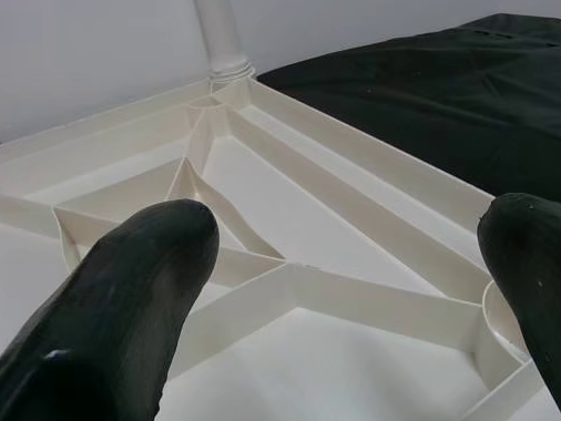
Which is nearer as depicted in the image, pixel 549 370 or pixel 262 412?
pixel 549 370

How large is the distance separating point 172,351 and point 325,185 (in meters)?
0.24

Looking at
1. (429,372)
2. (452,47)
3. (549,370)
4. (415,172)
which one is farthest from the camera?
(452,47)

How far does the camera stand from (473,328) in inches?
7.51

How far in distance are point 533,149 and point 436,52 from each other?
0.28m

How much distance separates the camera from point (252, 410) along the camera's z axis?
18.7 centimetres

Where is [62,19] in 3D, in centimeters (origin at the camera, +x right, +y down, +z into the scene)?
(-20.1, -17.7, 41.9)

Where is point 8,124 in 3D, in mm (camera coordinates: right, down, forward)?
(-257, -82, 437)

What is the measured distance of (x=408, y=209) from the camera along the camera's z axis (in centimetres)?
27.7

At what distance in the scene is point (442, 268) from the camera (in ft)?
0.73

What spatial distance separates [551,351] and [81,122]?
42.2 cm

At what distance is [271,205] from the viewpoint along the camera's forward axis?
1.047 ft

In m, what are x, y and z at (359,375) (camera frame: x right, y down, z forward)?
(0.034, 0.070, 0.192)

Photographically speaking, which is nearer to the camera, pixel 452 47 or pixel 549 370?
pixel 549 370

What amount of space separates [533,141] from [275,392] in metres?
0.28

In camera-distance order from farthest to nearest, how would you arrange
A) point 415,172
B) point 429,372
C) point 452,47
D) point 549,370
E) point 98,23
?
1. point 452,47
2. point 98,23
3. point 415,172
4. point 429,372
5. point 549,370

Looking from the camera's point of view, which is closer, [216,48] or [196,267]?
[196,267]

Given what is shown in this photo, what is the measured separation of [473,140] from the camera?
354 millimetres

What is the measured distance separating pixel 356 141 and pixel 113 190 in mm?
191

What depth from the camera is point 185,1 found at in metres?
0.45

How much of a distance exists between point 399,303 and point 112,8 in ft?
1.27

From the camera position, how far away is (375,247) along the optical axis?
26.0 centimetres

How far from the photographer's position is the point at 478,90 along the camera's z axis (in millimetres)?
446
